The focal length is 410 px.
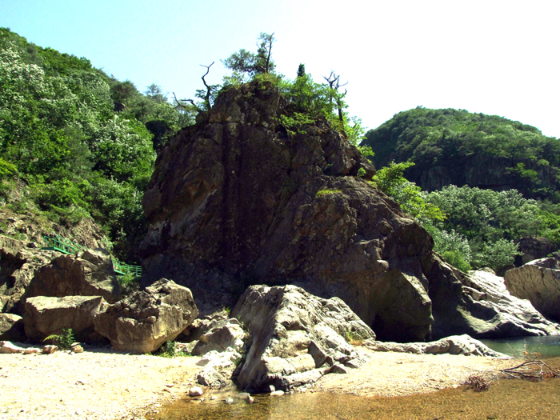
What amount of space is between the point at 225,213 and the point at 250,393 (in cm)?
1286

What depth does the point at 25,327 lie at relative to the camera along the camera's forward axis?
539 inches

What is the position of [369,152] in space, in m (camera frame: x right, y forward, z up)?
(6.17, 28.20, 3.99)

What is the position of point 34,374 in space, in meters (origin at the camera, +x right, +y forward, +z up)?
(-5.63, 9.36, -3.78)

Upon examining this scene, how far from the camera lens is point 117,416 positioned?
7.12 m

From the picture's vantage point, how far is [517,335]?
68.1ft

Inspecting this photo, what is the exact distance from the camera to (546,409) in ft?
23.0

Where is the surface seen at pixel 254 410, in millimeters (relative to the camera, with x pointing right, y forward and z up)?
(-478, 7492, -3676)

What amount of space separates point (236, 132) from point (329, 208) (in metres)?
6.85

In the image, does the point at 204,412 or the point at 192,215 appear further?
the point at 192,215

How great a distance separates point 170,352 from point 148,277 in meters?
8.10

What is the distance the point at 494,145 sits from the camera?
7775 cm

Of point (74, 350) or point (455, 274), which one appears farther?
point (455, 274)

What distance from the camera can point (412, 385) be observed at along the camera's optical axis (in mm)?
8609

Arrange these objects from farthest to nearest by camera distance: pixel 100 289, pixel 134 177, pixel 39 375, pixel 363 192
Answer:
pixel 134 177, pixel 363 192, pixel 100 289, pixel 39 375

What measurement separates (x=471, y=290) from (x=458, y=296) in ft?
8.72

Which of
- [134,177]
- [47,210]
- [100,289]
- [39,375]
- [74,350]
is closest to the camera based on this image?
[39,375]

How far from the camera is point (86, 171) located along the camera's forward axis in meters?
32.1

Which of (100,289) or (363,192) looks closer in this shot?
(100,289)

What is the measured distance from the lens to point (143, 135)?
147 feet

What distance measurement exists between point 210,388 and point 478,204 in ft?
183

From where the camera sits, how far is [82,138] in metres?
35.7

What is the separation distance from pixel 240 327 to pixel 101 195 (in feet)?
67.8
